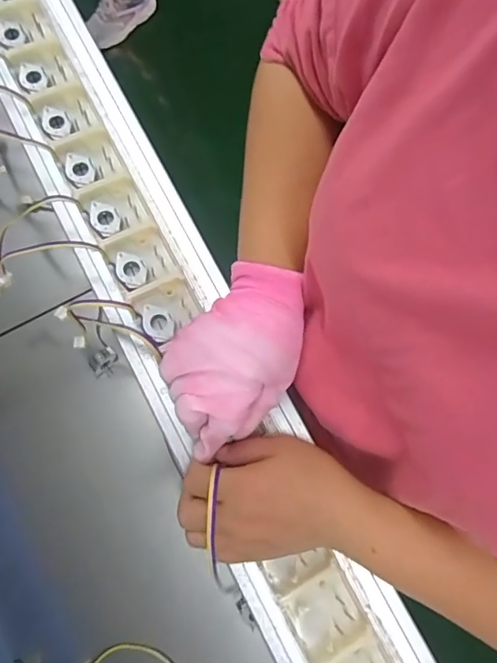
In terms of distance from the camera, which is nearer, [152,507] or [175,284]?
[175,284]

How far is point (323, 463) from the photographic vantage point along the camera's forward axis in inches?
12.54

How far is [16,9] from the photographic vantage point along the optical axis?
438 mm

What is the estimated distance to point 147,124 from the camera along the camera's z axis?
4.806 ft

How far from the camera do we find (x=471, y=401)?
221mm

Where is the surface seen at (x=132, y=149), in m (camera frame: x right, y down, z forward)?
(-0.104, -0.163, 0.428)

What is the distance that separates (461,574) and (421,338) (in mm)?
164

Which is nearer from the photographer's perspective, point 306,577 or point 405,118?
point 405,118

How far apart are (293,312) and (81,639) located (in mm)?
442

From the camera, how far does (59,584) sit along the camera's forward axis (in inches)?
21.70

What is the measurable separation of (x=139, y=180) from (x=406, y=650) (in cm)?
42.7

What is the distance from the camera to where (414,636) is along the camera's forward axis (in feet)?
1.206

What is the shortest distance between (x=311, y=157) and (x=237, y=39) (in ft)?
4.525

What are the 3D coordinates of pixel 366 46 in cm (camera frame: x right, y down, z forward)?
(5.9, -14.3, 23.9)

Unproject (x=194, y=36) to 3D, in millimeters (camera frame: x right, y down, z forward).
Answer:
(-165, -897, 1451)

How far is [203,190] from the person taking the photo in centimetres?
150.4

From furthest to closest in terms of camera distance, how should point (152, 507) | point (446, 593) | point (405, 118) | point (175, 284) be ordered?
point (152, 507) → point (175, 284) → point (446, 593) → point (405, 118)

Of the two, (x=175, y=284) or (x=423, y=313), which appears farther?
(x=175, y=284)

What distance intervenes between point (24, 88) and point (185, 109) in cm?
117.4

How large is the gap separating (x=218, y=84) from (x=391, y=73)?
1448 mm

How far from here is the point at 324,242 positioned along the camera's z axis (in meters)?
0.276

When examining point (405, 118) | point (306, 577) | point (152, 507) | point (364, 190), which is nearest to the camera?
point (405, 118)

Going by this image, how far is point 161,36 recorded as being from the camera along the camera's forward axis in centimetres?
144.4
